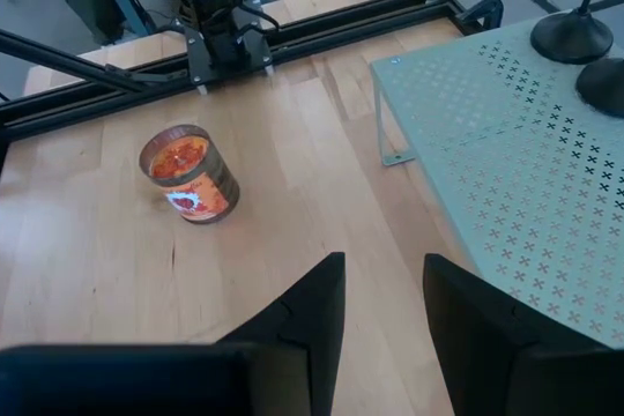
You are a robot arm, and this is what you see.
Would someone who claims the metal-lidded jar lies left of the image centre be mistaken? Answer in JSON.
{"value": "no"}
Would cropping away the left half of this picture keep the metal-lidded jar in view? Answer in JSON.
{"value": "no"}
